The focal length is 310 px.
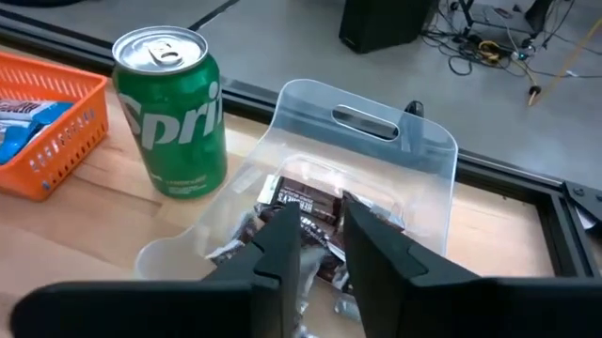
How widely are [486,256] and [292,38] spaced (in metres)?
2.119

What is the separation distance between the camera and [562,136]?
171.5cm

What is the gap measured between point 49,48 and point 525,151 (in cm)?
193.2

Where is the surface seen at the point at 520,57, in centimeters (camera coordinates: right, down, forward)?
(157.9, -78.8, 217.5)

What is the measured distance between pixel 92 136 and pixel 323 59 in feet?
6.157

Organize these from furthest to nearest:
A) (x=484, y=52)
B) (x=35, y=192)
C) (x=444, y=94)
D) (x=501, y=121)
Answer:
(x=484, y=52) > (x=444, y=94) > (x=501, y=121) > (x=35, y=192)

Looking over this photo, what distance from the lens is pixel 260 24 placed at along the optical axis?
221.5cm

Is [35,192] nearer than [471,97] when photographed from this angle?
Yes

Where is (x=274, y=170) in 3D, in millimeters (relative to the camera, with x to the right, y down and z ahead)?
(-24, 3, 288)

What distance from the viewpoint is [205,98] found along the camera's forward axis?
0.630 ft

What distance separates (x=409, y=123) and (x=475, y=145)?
5.210ft

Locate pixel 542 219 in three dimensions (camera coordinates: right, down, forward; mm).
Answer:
(224, 48, 282)

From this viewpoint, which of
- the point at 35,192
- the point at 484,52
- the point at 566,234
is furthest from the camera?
the point at 484,52

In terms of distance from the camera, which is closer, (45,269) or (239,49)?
(45,269)

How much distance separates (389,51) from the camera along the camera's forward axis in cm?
215.3

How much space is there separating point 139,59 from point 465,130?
1.796 metres

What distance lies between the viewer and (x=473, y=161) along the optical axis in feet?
0.984

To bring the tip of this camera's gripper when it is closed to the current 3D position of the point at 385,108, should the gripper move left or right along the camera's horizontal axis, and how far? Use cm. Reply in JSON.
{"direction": "right", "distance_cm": 5.6}

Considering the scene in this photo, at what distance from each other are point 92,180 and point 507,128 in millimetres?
1996

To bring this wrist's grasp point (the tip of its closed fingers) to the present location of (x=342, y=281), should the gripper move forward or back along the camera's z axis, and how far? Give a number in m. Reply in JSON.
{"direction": "forward", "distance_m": 0.102}

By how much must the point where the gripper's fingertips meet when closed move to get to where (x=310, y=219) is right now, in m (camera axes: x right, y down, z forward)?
(-0.002, 0.022, 0.134)

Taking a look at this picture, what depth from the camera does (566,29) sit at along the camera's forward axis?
2704 millimetres

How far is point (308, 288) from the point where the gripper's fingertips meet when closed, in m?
0.118

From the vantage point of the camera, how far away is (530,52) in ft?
7.249

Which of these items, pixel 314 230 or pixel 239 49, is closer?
pixel 314 230

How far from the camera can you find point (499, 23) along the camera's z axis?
2354 millimetres

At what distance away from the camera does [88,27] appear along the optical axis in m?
1.956
